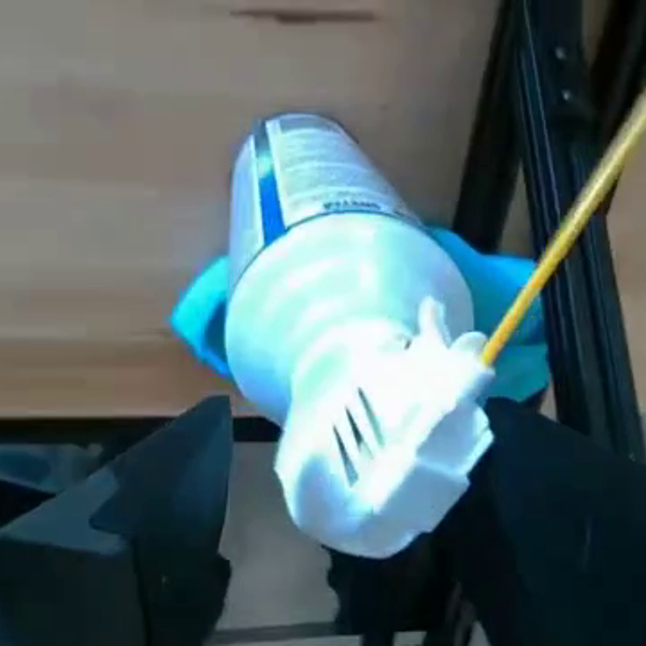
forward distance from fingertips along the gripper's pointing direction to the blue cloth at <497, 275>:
13.8 cm.
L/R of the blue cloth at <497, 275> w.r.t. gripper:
Right.
